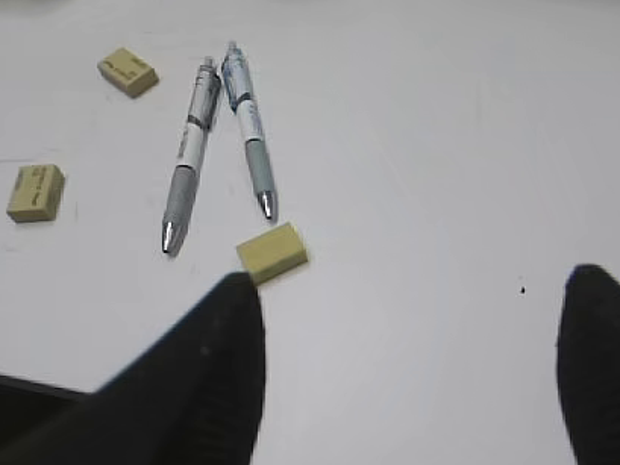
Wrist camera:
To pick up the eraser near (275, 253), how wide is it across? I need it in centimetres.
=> 2.9cm or so.
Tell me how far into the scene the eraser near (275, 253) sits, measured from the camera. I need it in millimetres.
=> Around 363mm.
